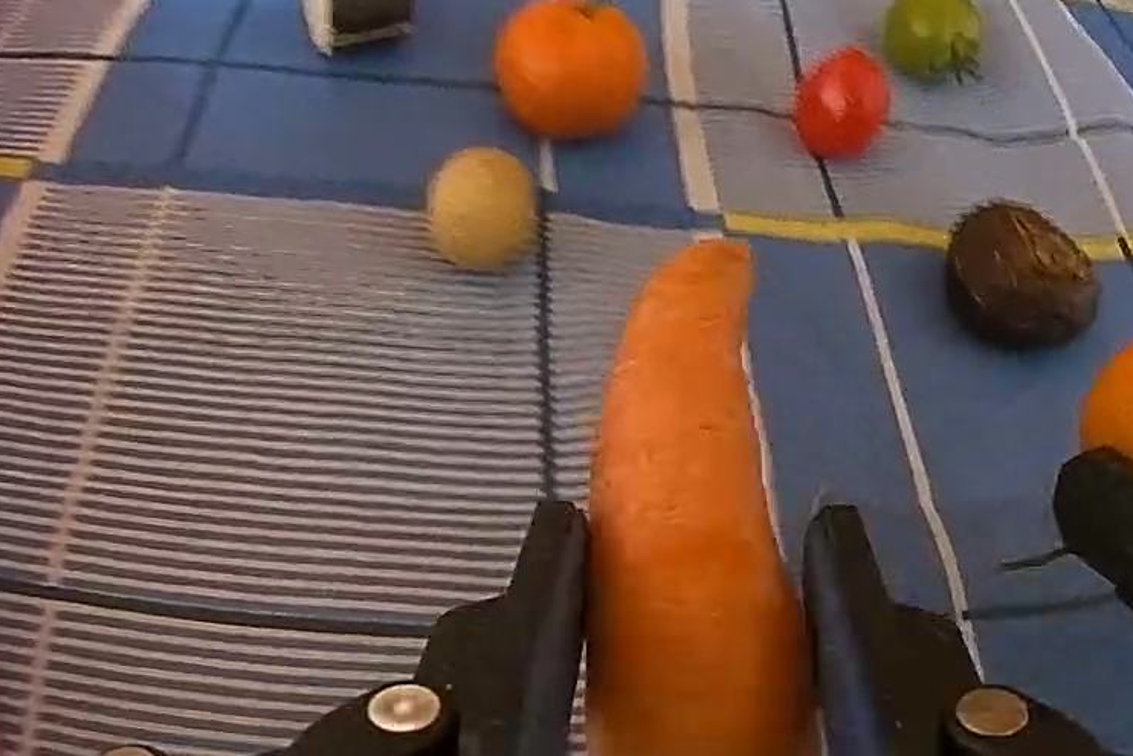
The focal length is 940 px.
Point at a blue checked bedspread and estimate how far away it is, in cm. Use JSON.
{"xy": [245, 434], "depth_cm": 16.3}
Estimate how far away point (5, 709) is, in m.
0.113
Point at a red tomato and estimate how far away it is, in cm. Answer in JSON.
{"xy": [839, 104], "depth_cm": 24.5}
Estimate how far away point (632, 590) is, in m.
0.105
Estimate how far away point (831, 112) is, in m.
0.246
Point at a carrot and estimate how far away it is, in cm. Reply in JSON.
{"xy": [703, 717], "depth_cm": 9.3}
